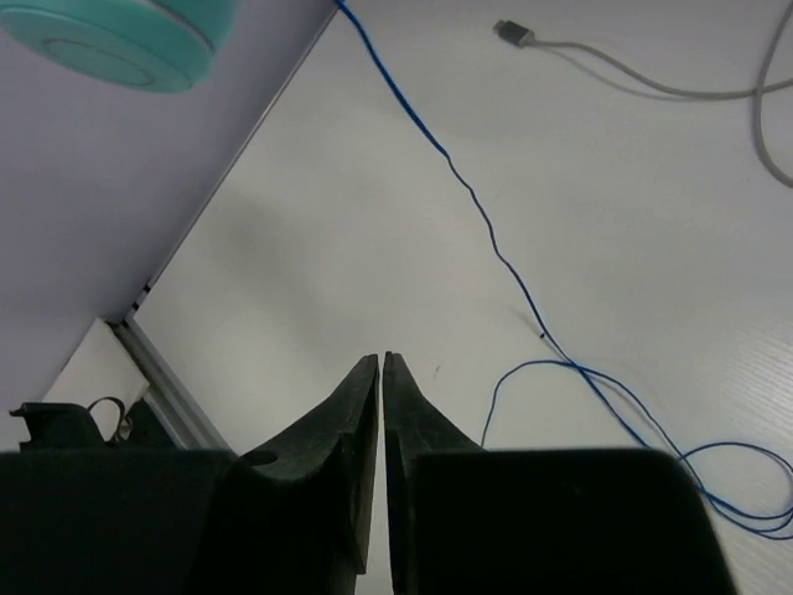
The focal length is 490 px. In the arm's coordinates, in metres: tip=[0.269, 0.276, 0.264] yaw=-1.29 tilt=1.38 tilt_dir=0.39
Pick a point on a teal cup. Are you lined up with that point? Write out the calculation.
Teal cup: at (123, 36)
Going straight down, the gripper lands at: (562, 465)
Offset right in the picture ≈ -0.053 m
Offset up in the picture ≈ 0.100 m
Picture right, in the arm's axes = (cos(yaw), sin(yaw)) = (cos(-1.29), sin(-1.29)) = (0.277, -0.961)
Picture up, in the arm's axes = (-sin(yaw), cos(yaw)) = (0.961, 0.277)
Move = offset right × picture right + offset up × picture up = -0.053 × (0.277, -0.961) + 0.100 × (0.961, 0.277) = (0.081, 0.079) m
New position = tip + move = (0.269, 0.276) + (0.081, 0.079) = (0.350, 0.355) m
Distance to move = √(0.081² + 0.079²) = 0.113 m
Lined up (within 0.02 m)? 0.113 ≥ 0.02, so no
